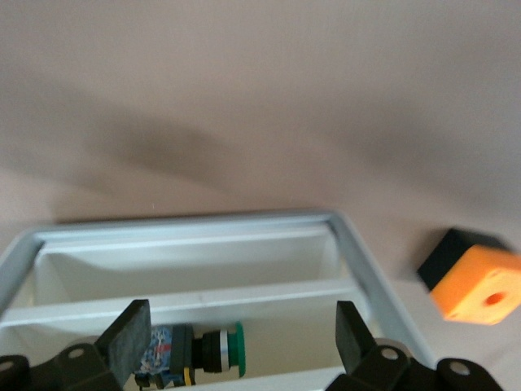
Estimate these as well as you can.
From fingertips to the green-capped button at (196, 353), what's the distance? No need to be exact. 9 cm
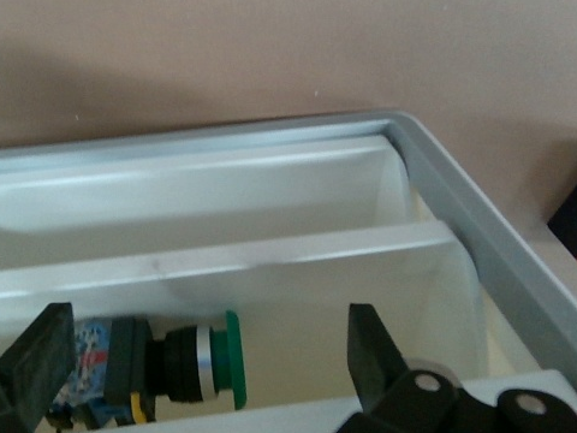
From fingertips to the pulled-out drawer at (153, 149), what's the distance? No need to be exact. 10 cm
